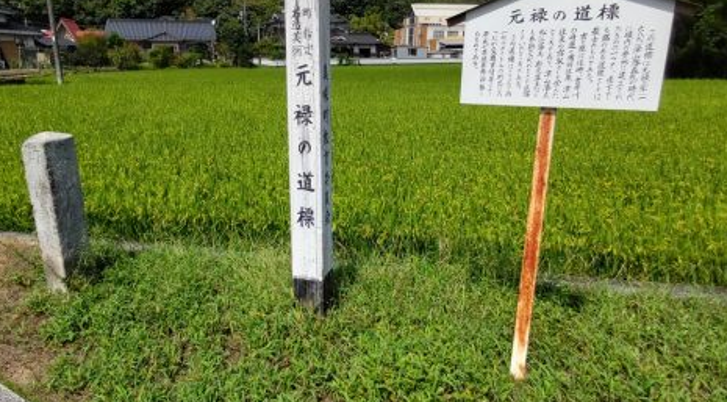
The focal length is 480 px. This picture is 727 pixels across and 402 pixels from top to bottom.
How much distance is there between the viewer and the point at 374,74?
95.8 feet

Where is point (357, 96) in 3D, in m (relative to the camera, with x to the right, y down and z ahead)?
(-0.26, -3.45, 15.67)

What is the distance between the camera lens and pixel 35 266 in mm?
3180

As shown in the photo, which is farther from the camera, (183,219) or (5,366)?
(183,219)

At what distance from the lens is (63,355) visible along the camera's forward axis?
2.34 m

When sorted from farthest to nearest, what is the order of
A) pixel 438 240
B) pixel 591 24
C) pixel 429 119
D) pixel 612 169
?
pixel 429 119, pixel 612 169, pixel 438 240, pixel 591 24

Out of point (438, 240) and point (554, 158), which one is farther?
point (554, 158)

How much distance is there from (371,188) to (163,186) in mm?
2019

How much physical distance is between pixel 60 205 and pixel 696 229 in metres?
4.36

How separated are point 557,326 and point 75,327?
8.63 feet

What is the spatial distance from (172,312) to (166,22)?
5282 cm

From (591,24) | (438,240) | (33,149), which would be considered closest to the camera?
(591,24)

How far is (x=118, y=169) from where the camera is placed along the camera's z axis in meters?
5.14

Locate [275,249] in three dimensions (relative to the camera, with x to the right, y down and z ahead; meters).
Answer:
(-0.67, 0.36, 3.62)

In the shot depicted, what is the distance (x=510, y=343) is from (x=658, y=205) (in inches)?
104

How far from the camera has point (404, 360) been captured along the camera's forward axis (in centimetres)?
236

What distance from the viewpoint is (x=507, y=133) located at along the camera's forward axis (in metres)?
8.18

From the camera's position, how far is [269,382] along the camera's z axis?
7.30ft

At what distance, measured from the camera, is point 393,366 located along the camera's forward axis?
7.73 feet

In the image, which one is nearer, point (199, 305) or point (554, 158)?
point (199, 305)

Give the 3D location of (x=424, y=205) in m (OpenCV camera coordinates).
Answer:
(0.50, 0.03, 4.23)

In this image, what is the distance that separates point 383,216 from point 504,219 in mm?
944

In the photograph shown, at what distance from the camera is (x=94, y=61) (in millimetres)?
34364
